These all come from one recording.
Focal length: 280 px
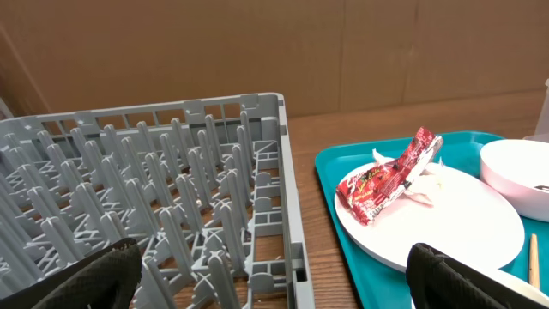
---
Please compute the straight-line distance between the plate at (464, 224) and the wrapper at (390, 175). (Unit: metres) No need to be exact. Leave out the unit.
0.09
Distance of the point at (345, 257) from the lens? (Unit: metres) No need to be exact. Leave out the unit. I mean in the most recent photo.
0.29
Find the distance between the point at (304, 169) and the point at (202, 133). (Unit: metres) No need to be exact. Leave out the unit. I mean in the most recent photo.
0.17
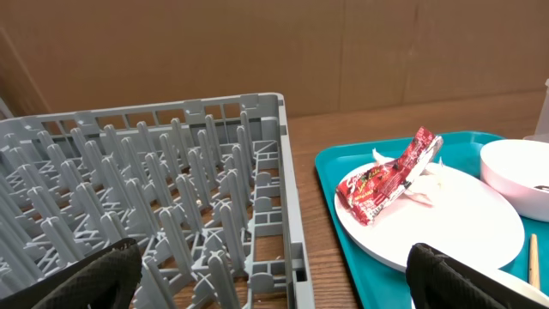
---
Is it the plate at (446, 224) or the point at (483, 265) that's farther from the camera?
plate at (446, 224)
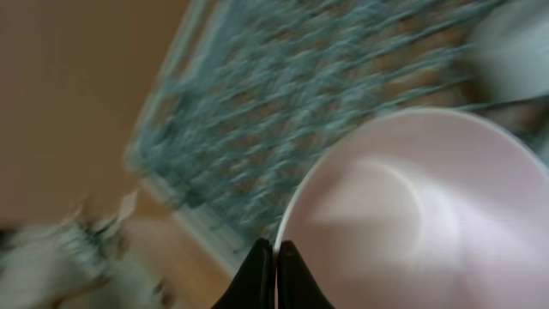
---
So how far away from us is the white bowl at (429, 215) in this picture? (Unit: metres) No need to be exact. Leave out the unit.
0.13
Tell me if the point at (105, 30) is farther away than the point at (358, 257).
Yes
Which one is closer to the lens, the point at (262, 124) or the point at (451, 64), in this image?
point at (451, 64)
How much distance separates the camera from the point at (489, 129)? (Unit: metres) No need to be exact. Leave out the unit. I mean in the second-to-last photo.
0.50
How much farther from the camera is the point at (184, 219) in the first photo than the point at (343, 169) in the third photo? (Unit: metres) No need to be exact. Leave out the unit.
0.20
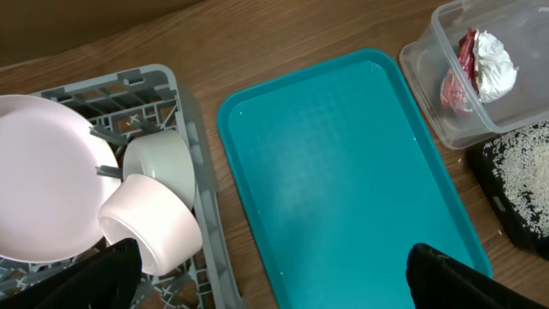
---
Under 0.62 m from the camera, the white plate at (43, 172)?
Yes
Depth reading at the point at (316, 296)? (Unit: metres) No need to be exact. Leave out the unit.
0.40
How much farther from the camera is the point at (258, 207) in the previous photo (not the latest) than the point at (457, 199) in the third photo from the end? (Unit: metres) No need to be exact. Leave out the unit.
0.08
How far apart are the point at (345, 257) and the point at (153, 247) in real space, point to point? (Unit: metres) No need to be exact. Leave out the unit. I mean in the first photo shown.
0.21
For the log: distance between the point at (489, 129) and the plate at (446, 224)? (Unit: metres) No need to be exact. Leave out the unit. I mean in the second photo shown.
0.30
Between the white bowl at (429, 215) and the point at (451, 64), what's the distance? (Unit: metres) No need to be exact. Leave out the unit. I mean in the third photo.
0.27
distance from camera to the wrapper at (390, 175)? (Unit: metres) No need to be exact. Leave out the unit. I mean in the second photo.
0.32
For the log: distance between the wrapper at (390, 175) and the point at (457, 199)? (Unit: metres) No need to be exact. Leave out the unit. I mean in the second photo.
0.09
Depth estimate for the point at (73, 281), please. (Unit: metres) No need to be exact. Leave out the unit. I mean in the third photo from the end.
0.07
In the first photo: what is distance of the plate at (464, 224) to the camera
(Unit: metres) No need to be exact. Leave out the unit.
0.30
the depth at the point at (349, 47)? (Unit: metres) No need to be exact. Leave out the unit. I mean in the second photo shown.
0.55
